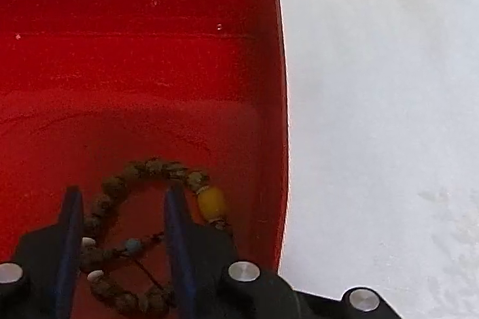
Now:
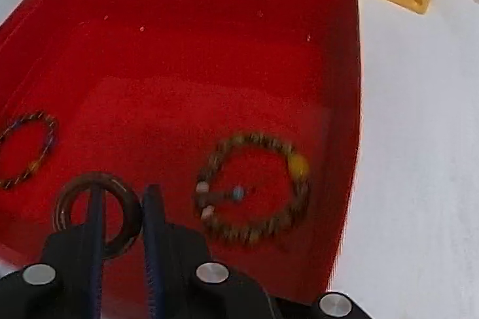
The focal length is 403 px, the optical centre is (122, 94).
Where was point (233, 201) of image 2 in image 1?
[128, 256]
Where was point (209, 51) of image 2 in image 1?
[95, 57]
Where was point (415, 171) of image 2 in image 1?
[373, 189]
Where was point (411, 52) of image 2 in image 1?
[354, 31]
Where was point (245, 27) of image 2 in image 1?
[136, 22]
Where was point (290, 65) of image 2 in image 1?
[197, 63]
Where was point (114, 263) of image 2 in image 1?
out of view
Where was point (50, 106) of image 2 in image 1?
out of view
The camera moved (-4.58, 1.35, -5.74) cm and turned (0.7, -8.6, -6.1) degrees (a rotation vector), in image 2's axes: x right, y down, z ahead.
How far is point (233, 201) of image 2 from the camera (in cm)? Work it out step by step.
Match in image 1: (128, 256)
Lens distortion: too large to triangulate
Depth ≈ 22.6 cm
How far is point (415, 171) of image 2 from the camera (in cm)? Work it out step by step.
Match in image 1: (373, 189)
Lens distortion: too large to triangulate
Depth ≈ 20.2 cm
